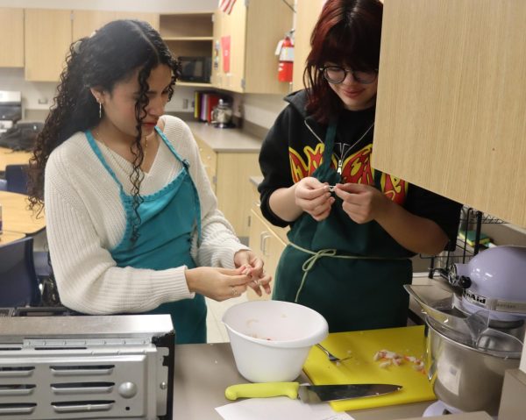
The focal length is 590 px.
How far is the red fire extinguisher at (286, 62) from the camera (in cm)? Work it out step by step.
Edge pixels: (287, 36), (285, 82)
Actual size across the view ≈ 32.9 cm
Apparent size = √((287 - 285)² + (82 - 36)²) = 46 px
Distance = focal length · actual size / apparent size = 590 · 32.9 / 46 = 422.0 cm
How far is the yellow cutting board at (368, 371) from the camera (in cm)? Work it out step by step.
Edge pixels: (303, 370), (427, 353)
Actual size across the view ≈ 27.1 cm
Apparent size = √((427 - 303)² + (370 - 353)²) = 125 px
Distance = focal length · actual size / apparent size = 590 · 27.1 / 125 = 127.9 cm
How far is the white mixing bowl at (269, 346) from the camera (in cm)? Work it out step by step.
Edge pixels: (225, 327), (328, 327)
Actual size across the view ≈ 21.0 cm
Apparent size = 328 - 225 = 103 px
Distance = focal length · actual size / apparent size = 590 · 21.0 / 103 = 120.3 cm
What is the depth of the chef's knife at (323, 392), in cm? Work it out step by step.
Edge pixels: (225, 389), (397, 391)
Actual size across the view ≈ 33.2 cm
Apparent size = √((397 - 225)² + (391 - 389)²) = 172 px
Distance = focal length · actual size / apparent size = 590 · 33.2 / 172 = 113.9 cm
